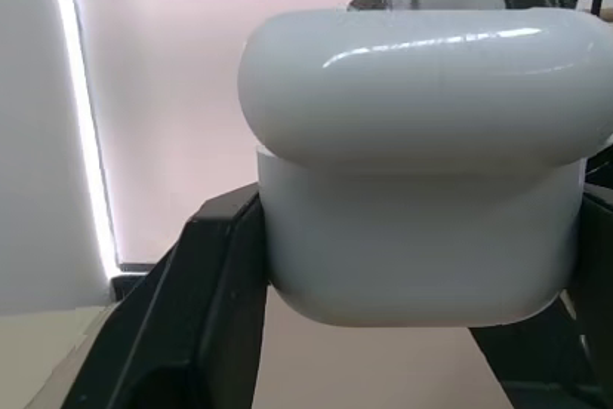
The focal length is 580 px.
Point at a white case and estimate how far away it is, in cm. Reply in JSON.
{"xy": [433, 162], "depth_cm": 7.7}
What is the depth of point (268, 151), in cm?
8.6
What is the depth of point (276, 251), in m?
0.091
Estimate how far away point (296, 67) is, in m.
0.073
